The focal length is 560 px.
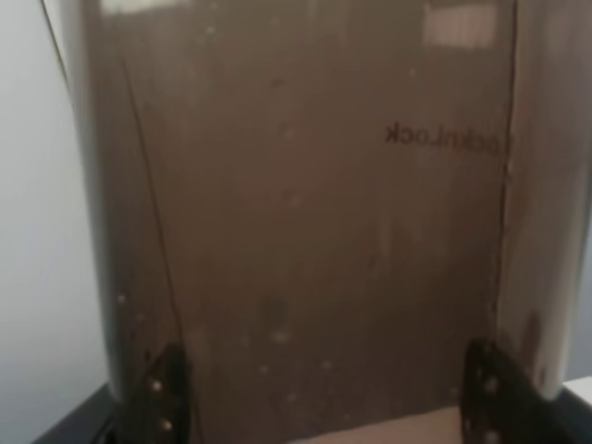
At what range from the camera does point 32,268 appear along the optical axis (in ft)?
1.647

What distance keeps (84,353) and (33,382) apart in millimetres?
54

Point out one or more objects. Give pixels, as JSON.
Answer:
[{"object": "brownish bottle", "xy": [297, 231]}]

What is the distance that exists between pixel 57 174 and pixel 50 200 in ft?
0.082

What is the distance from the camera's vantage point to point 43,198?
0.478m

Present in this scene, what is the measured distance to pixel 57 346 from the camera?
20.76 inches

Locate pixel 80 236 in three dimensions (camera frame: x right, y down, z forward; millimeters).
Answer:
(-184, 15, 487)

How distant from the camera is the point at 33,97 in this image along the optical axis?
456 mm

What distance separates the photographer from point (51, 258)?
0.496 meters

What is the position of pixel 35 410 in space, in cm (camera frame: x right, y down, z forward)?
(-24.4, 18.0, 53.5)

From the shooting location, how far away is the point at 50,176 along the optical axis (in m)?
0.471

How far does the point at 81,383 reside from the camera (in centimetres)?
54.0

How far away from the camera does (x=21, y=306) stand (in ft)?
1.689
